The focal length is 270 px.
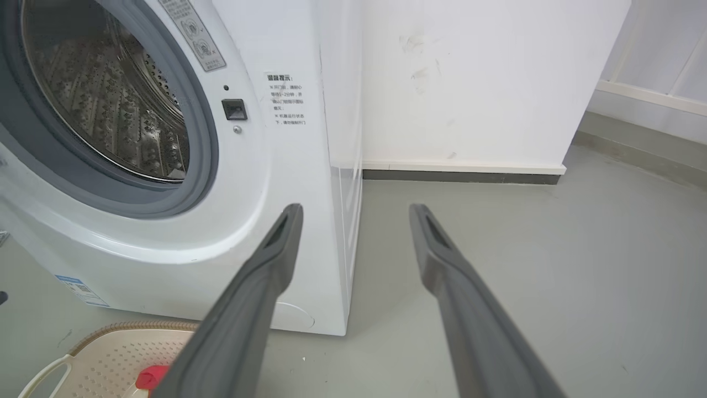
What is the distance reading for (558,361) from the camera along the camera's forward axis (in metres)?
0.51

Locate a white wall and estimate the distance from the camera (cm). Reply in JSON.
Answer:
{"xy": [469, 83], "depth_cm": 77.8}

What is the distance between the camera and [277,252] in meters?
0.09

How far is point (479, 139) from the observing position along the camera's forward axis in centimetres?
87.2

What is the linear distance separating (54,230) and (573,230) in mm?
1183

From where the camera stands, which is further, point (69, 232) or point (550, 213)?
point (550, 213)

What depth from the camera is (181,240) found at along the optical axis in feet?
1.42

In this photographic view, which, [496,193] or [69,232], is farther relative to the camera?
[496,193]

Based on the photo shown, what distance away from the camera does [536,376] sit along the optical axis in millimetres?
53

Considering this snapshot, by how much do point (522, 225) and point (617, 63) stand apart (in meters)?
0.88

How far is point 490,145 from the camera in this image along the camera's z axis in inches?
34.76

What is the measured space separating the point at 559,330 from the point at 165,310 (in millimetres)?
825

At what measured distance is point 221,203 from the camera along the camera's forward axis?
0.37 meters

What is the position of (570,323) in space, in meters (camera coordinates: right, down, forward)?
(0.470, 0.275, 0.564)

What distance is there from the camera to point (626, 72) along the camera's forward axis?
3.439 feet

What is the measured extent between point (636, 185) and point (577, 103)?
442 millimetres

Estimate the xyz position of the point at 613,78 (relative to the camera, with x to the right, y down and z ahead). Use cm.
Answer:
(108.8, -48.1, 108.2)
